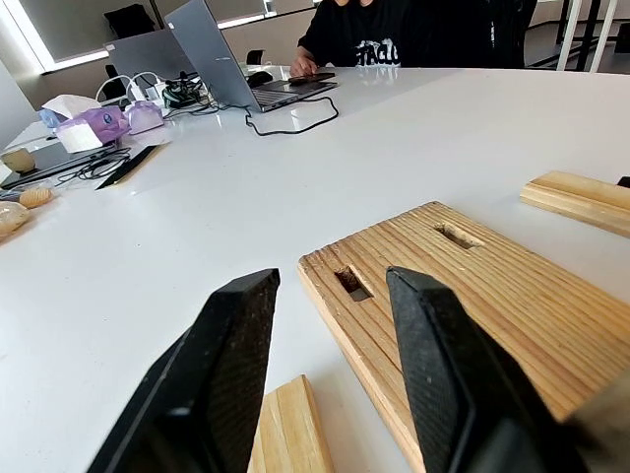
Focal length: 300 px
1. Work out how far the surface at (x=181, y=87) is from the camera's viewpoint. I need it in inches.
38.6 inches or so.
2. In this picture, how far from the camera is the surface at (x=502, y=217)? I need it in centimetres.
I'd estimate 25.3 centimetres.
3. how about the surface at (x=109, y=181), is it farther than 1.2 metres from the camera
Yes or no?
No
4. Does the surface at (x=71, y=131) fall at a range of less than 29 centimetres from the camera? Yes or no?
No
